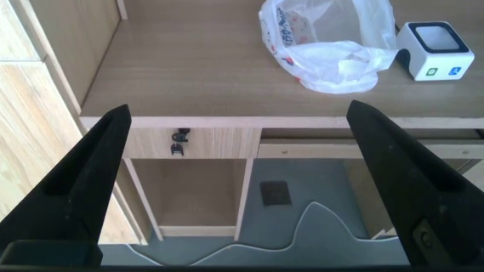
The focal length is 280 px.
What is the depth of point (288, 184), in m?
1.155
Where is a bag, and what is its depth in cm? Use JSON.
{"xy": [326, 13], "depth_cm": 64.6}
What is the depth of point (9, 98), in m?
0.443
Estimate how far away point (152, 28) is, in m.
0.647
